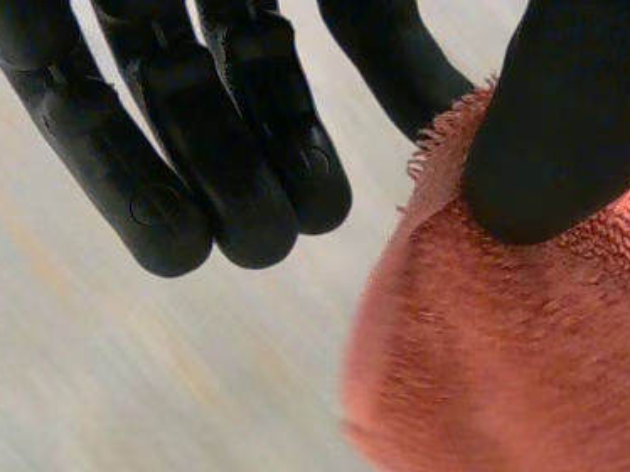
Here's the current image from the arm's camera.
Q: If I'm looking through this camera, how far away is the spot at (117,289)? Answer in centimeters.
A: I'd say 51.8 cm.
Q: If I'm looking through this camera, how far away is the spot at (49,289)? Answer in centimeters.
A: I'd say 52.0 cm.
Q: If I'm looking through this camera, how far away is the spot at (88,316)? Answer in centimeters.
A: I'd say 51.6 cm.
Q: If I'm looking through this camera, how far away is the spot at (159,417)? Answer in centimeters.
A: I'd say 50.4 cm.
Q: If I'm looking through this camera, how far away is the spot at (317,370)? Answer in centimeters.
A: I'd say 50.2 cm.
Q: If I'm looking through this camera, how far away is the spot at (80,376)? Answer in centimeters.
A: I'd say 51.0 cm.
